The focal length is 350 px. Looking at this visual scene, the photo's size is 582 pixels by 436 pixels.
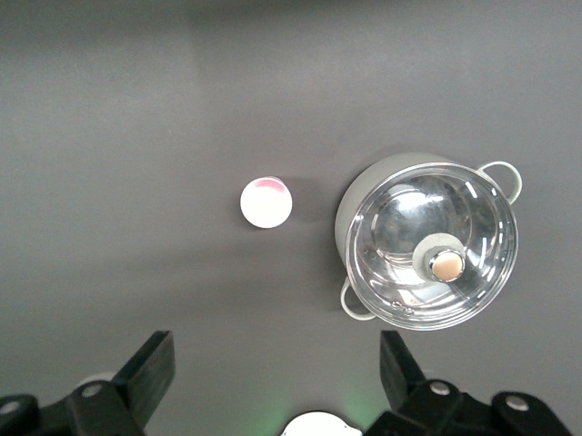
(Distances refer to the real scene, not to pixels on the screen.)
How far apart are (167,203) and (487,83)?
1.842ft

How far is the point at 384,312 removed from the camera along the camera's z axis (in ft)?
1.67

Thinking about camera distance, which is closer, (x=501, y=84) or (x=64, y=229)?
(x=501, y=84)

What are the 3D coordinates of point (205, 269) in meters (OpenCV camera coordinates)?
(-0.158, 0.090, 0.636)

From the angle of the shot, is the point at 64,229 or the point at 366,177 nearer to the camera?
the point at 366,177

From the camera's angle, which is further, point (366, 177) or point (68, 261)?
point (68, 261)

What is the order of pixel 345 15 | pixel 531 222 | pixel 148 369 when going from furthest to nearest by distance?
pixel 531 222 → pixel 345 15 → pixel 148 369

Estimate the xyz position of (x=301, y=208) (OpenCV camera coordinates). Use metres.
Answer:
(0.014, -0.019, 0.608)

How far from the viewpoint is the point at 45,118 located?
0.57 m

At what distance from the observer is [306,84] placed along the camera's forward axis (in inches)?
21.93

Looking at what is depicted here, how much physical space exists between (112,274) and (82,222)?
10.6 cm

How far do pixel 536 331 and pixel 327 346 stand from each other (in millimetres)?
399

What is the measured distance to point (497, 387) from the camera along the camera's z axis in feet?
2.29

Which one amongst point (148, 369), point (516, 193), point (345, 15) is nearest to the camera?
point (148, 369)

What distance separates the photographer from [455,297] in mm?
522

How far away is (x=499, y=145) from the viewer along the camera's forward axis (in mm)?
579

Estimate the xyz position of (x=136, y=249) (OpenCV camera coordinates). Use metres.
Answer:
(-0.280, 0.054, 0.626)

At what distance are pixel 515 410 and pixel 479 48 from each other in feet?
1.96

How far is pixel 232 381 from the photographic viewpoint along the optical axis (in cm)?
69.6

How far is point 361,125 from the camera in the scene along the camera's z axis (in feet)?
1.88

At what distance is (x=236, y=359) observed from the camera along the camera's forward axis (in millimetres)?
683

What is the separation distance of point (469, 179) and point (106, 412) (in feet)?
1.66

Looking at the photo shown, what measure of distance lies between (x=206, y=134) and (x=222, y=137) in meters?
0.03
